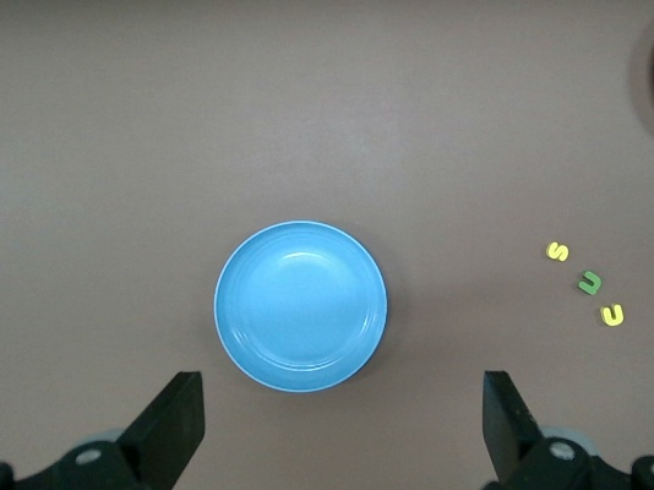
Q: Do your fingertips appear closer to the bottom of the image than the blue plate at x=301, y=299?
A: Yep
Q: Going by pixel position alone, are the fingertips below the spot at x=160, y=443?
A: Nope
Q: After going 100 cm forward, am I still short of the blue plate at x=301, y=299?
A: Nope
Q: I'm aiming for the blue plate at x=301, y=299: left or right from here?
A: Left
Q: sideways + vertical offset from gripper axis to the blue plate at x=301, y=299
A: Left 7.7 cm; down 8.9 cm
